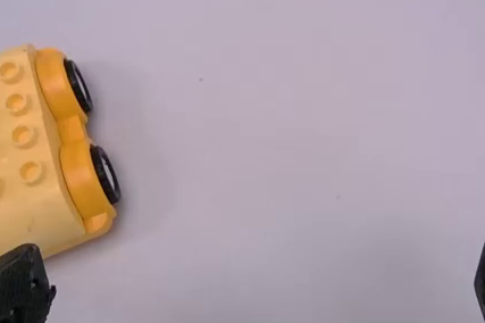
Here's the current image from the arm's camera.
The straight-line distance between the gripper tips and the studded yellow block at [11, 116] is thirteen centimetres.
